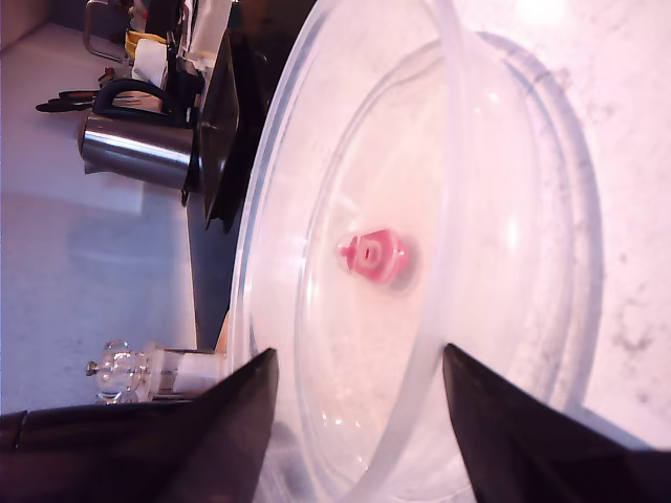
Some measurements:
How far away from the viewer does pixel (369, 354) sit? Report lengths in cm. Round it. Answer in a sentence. In camera coordinates, pixel (369, 354) has a depth of 28cm.
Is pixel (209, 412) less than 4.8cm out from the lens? No.
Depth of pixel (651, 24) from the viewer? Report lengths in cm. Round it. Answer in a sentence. The camera is separated from pixel (651, 24) by 15cm.
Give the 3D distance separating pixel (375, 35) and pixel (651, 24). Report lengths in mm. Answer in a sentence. Going straight from pixel (375, 35) to pixel (651, 24) covers 206mm.
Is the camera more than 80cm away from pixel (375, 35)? No.
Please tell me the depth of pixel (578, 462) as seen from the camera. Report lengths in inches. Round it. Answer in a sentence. The distance between the lens and pixel (578, 462) is 3in.
